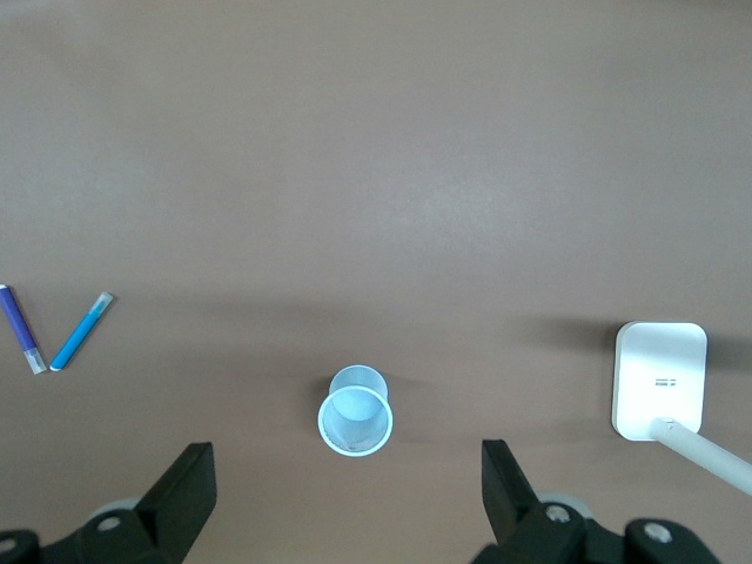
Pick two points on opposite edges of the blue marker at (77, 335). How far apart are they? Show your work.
Real size ≈ 13.5 cm
Opposite edges: (52, 370), (109, 294)
Apparent size = √((109 - 52)² + (370 - 294)²) = 95 px
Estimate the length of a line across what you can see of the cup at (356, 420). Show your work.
Real size ≈ 12.2 cm
Opposite edges: (356, 366), (356, 456)
Apparent size = 456 - 366 = 90 px
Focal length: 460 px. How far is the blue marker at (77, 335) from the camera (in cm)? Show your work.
Depth = focal length × real size / apparent size = 460 × 13.5 / 95 = 65.4 cm
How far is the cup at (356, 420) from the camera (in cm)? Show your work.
Depth = focal length × real size / apparent size = 460 × 12.2 / 90 = 62.4 cm
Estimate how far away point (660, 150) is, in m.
0.61
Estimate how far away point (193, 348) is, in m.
0.64
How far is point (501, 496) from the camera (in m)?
0.12
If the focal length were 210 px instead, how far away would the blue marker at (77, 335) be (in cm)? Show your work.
Depth = focal length × real size / apparent size = 210 × 13.5 / 95 = 29.8 cm
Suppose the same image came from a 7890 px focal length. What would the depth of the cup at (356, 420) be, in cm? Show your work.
Depth = focal length × real size / apparent size = 7890 × 12.2 / 90 = 1069.5 cm
